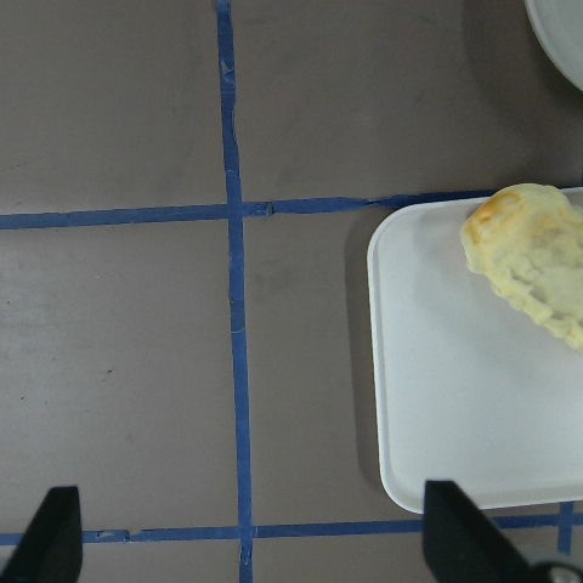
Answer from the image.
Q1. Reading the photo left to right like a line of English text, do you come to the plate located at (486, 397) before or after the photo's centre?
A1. After

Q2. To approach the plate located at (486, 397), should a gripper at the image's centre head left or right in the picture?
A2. Right

